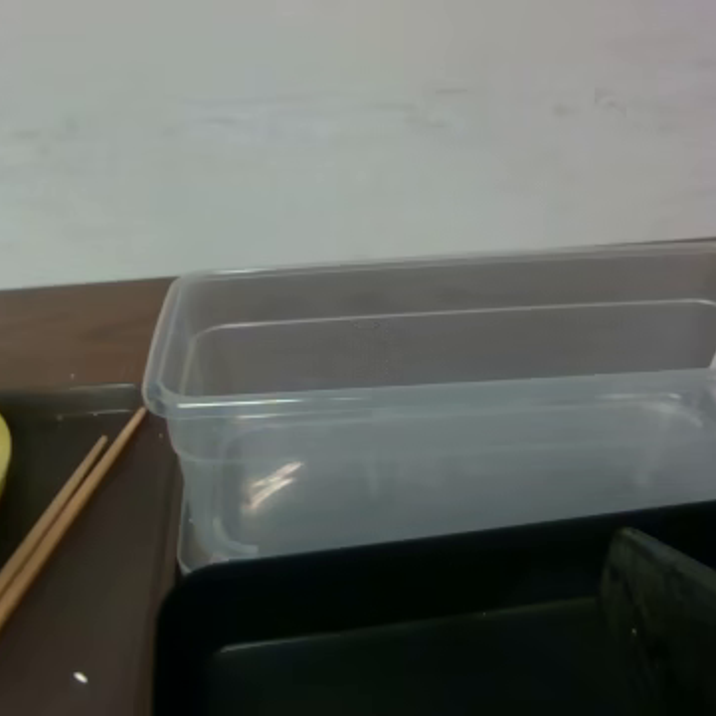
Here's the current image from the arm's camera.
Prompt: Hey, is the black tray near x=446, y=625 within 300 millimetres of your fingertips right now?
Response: Yes

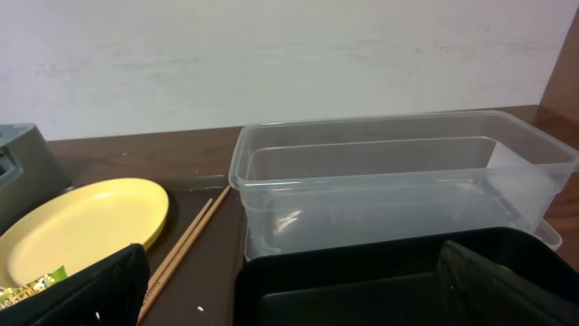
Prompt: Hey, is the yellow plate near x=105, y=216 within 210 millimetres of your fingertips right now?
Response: No

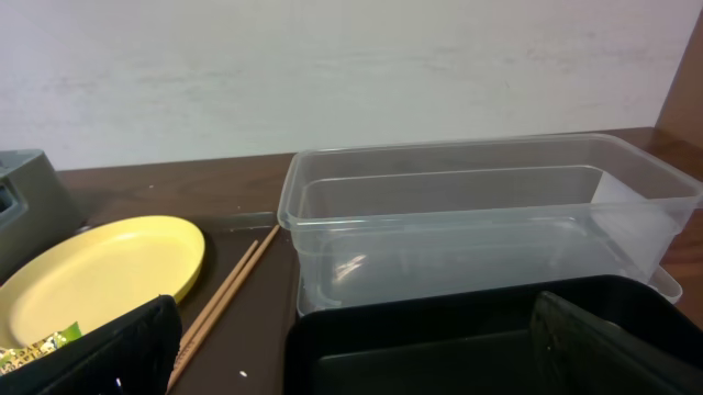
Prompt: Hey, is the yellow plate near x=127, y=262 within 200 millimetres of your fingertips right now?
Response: No

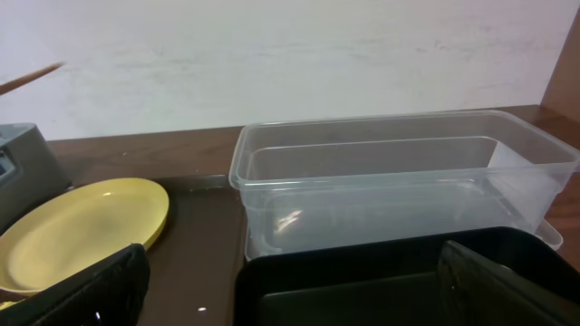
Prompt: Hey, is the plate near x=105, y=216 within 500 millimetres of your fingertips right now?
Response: Yes

